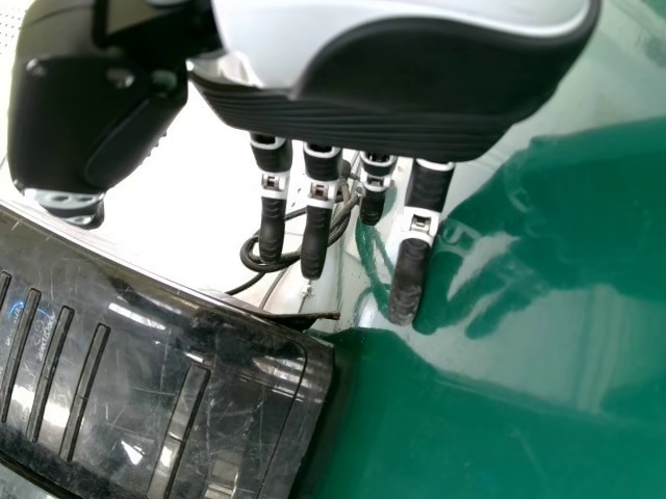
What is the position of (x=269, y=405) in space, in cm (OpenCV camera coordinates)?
(-2.2, 3.9, 9.3)

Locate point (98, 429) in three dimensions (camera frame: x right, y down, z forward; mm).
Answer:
(-65, 45, 80)

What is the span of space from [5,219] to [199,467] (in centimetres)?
8.6

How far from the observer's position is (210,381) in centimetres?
9.0

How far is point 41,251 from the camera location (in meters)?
0.09

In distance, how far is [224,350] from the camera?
0.304 feet

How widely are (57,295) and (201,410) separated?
0.05 meters

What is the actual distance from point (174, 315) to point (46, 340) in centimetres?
3.6

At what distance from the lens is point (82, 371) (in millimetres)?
82

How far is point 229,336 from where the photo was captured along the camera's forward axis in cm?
9.4

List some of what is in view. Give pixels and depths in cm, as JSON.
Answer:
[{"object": "oven", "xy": [136, 385], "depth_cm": 8.5}]

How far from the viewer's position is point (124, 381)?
85mm

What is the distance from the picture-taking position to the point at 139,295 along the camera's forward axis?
0.09 m

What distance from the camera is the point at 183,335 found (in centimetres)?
9.1
